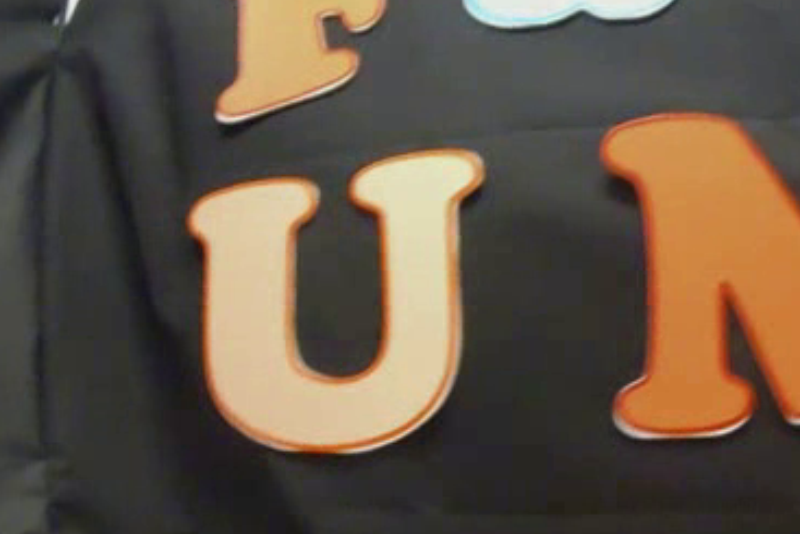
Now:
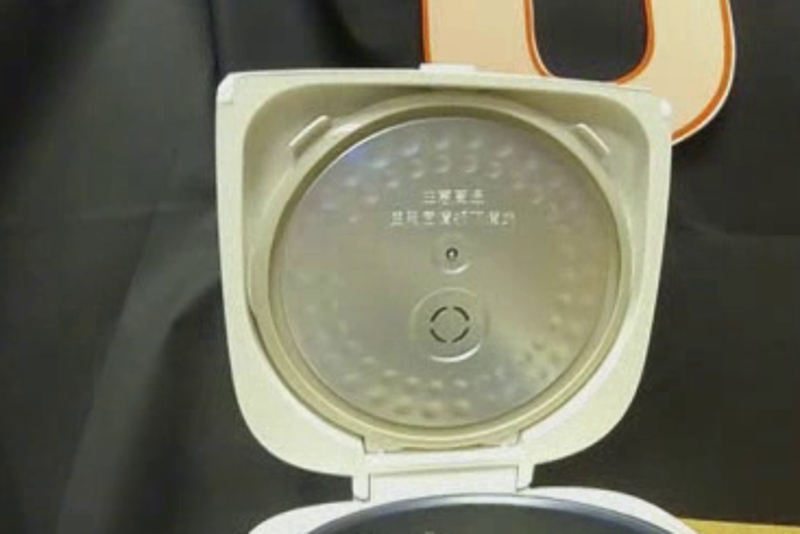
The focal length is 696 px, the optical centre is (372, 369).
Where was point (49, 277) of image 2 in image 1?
out of view
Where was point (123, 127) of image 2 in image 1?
out of view
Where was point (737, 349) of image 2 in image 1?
out of view
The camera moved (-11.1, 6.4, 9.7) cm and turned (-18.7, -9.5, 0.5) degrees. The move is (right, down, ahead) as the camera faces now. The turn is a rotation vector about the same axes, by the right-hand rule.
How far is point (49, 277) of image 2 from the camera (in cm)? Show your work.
Match in image 1: out of view, so can't triangulate
Depth by eye: about 60.5 cm
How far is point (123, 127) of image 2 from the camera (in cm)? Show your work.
Match in image 1: out of view, so can't triangulate
Depth by eye: about 66.0 cm
